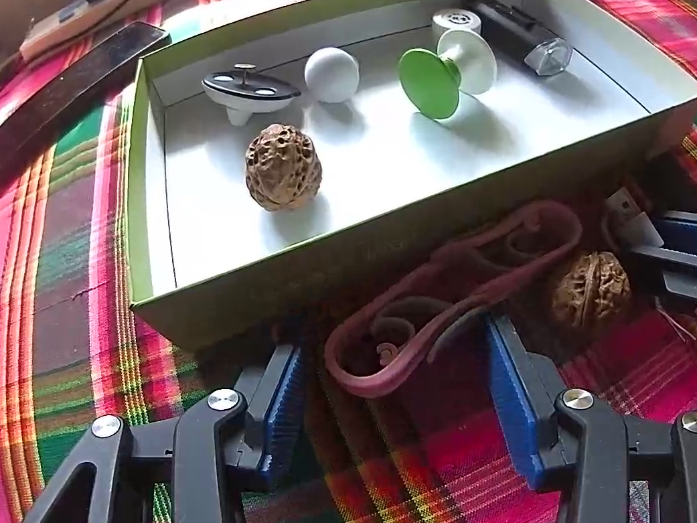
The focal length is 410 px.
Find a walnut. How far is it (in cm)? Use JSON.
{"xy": [281, 157], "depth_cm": 13.3}
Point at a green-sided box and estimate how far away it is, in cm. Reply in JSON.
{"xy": [504, 148], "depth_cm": 17.2}
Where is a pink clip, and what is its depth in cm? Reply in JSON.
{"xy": [471, 272], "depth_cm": 12.8}
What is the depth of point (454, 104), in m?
0.166
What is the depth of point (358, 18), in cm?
21.0
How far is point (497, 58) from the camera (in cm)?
21.2
